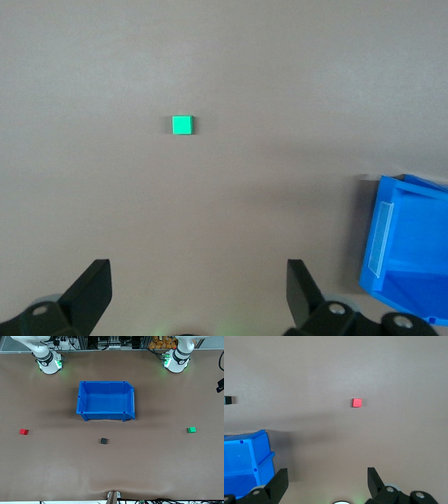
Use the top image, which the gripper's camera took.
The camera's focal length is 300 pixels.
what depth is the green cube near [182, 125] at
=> 57.2cm
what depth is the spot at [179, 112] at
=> 60.4cm
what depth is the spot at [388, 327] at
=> 9.6cm
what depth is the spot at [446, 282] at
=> 64.4cm
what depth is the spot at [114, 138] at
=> 61.5cm
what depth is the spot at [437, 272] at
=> 66.7cm
